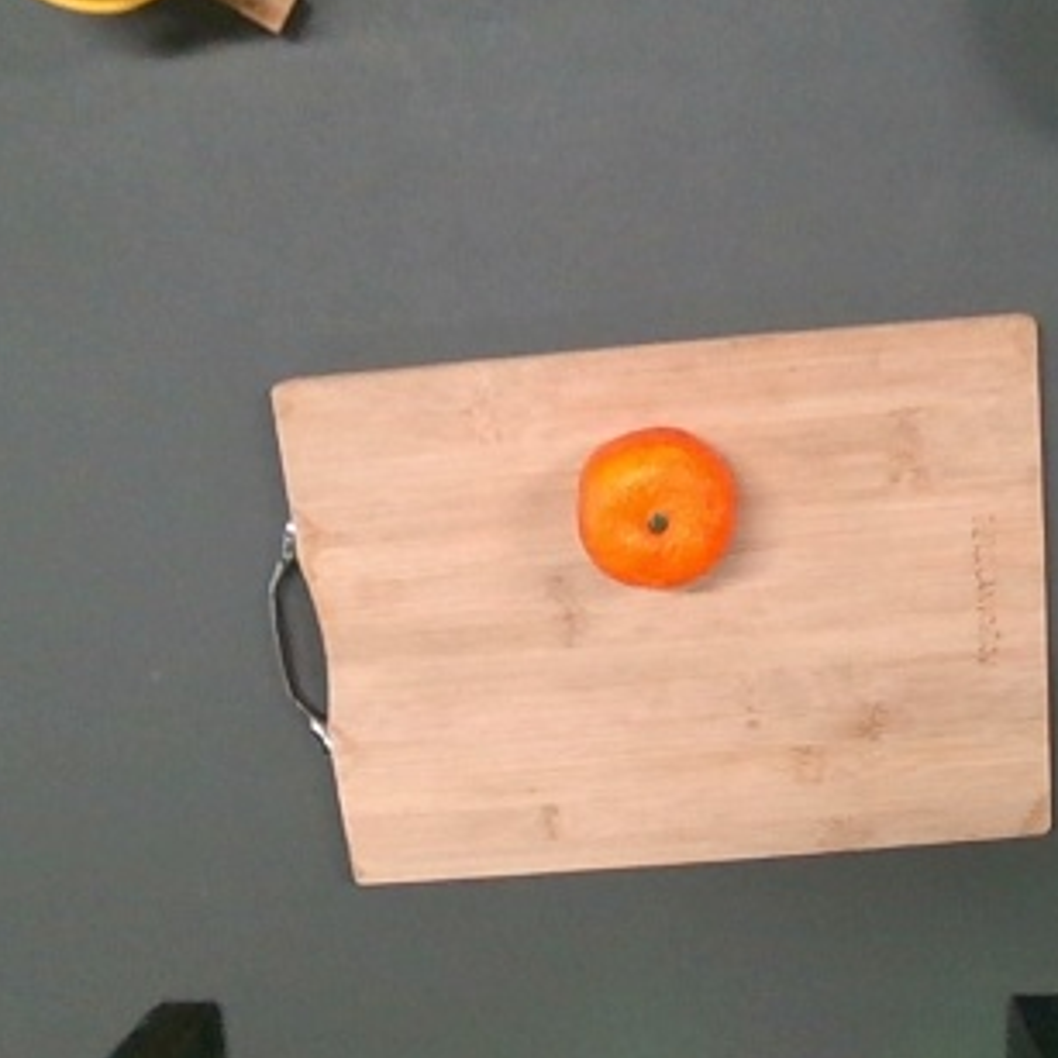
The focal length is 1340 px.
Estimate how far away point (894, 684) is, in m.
0.61
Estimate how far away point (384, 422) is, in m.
0.58
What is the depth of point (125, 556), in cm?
61.1
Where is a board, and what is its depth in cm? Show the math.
Pixel: (659, 708)
Edge pixels: (318, 633), (1047, 574)
Size in the image = sqrt((1047 - 318)^2 + (633 - 574)^2) = 731 px
Actual size ≈ 32.8 cm
Distance from the camera = focal length * actual size / size in the image = 1340 * 32.8 / 731 = 60.1 cm
